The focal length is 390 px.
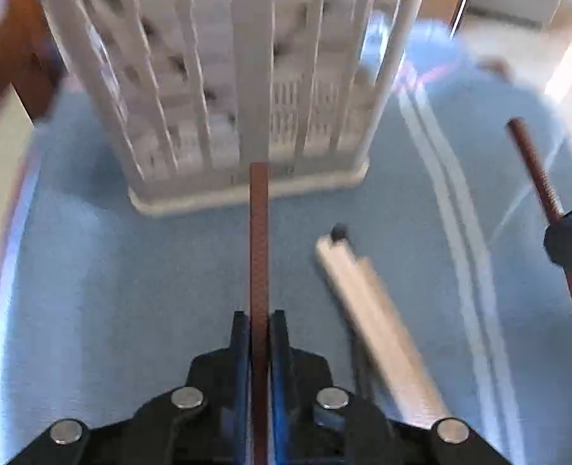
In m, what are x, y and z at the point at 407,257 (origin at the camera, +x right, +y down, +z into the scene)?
(0.061, 0.012, 0.188)

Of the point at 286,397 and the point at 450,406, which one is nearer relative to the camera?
the point at 286,397

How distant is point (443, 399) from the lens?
0.152m

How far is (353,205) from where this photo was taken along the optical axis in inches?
7.98

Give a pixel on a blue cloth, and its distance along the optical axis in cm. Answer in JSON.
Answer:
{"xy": [122, 275], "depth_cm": 17.2}

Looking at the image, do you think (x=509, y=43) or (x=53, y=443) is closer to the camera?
(x=53, y=443)

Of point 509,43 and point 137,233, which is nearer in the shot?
point 137,233

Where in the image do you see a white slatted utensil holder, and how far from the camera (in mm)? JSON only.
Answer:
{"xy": [234, 60], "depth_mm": 124}

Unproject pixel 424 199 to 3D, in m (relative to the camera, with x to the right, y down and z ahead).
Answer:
(0.077, -0.018, 0.206)

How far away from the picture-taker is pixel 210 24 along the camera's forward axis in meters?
0.109

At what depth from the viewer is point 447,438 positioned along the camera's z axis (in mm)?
64

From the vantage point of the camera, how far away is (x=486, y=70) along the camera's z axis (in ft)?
0.791

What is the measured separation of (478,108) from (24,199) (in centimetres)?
28.3

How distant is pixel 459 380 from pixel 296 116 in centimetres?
13.8

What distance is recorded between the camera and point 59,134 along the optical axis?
0.199 meters

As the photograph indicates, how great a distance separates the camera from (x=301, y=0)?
0.107m

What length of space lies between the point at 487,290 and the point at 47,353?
214mm

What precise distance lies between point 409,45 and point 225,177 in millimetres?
183

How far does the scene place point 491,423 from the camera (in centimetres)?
14.5

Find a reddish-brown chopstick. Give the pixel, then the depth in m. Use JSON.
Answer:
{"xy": [258, 223], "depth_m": 0.137}
